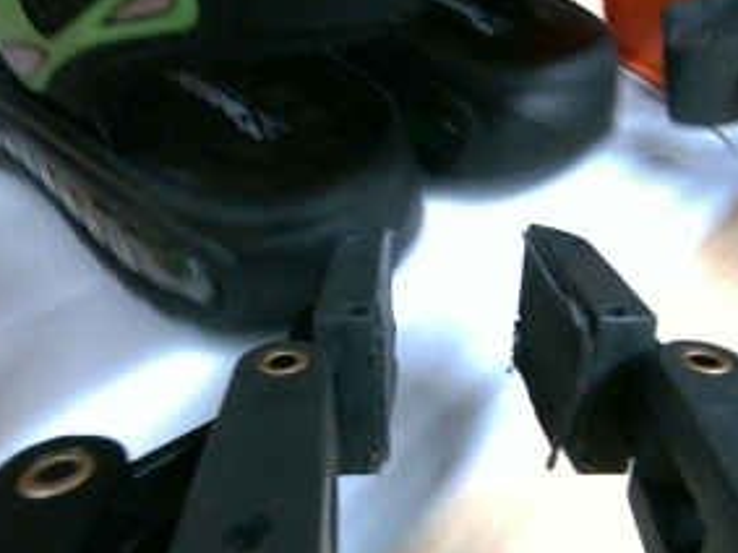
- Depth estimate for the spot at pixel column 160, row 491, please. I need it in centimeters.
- About 6.5 centimeters
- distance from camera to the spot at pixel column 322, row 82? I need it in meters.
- About 0.133 meters
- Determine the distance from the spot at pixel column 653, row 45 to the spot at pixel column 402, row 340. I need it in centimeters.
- About 15.3 centimeters
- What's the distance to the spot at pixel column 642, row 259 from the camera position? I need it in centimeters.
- About 15.2 centimeters
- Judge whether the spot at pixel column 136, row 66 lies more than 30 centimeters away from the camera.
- No
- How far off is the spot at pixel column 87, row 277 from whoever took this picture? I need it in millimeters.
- About 132 millimeters
